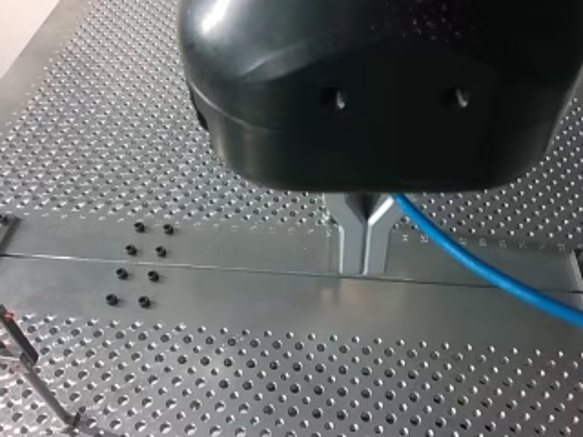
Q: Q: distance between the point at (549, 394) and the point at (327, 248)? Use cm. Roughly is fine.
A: It's about 24 centimetres.
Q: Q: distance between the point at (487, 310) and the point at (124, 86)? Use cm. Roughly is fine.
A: It's about 54 centimetres.
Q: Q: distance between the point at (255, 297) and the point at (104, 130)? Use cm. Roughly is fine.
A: It's about 32 centimetres.
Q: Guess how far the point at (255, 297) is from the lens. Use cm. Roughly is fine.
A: The camera is 53 centimetres from the point at (255, 297).
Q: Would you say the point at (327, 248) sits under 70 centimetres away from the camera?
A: yes
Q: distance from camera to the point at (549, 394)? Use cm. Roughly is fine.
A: 45 centimetres from the camera.
